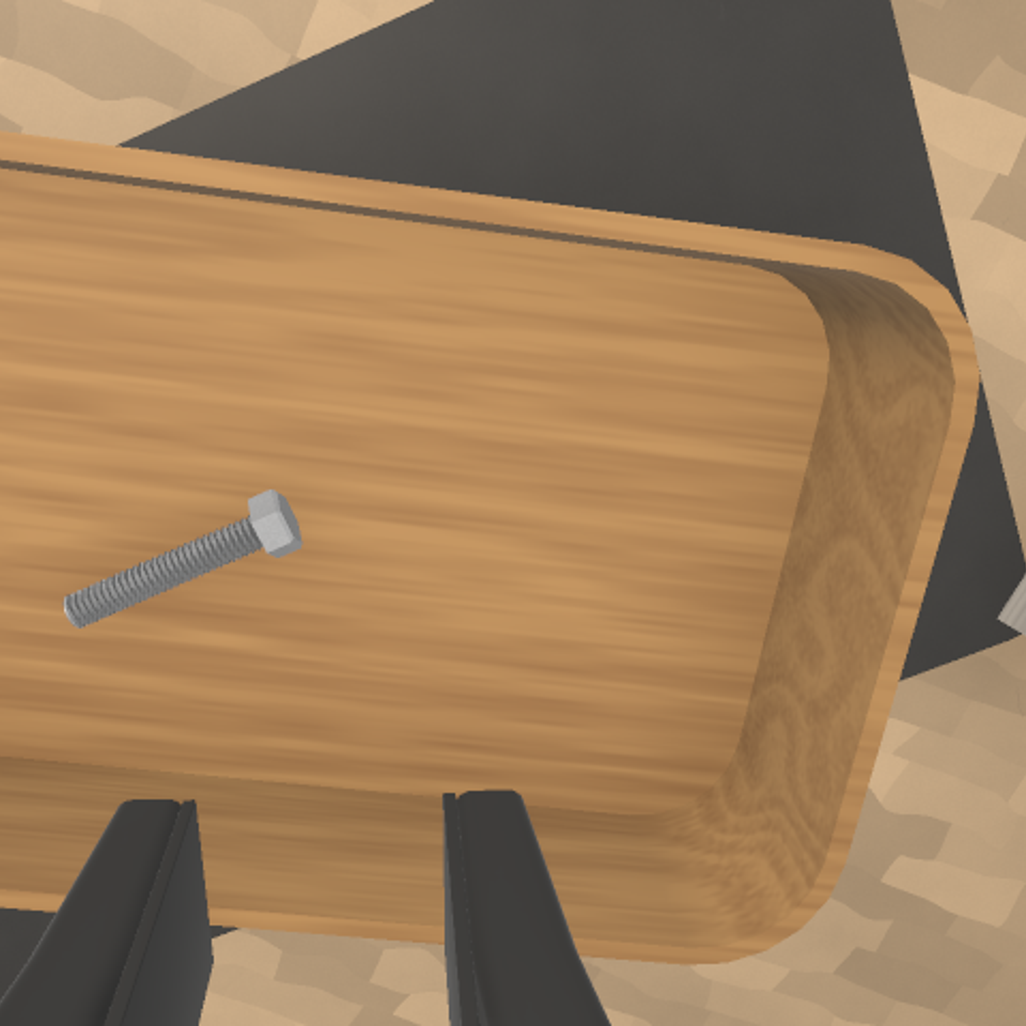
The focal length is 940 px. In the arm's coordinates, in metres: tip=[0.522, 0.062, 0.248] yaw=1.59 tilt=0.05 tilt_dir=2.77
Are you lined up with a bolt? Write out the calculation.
Bolt: at (191, 561)
Going straight down, the gripper lands at: (355, 509)
Error right in the image ≈ -0.043 m
Error up in the image ≈ -0.009 m
Image right, in the arm's axes = (cos(yaw), sin(yaw)) = (cos(1.59), sin(1.59)) = (-0.019, 1.000)
Image up, in the arm's axes = (-sin(yaw), cos(yaw)) = (-1.000, -0.019)
Move = error right · image right + error up · image up = -0.043 · (-0.019, 1.000) + (-0.009) · (-1.000, -0.019) = (0.010, -0.043) m
Target = tip + move = (0.522, 0.062) + (0.010, -0.043) = (0.532, 0.019) m
Distance to move = √(0.010² + (-0.043)²) = 0.044 m
Lined up (within 0.02 m)? 0.044 ≥ 0.02, so no
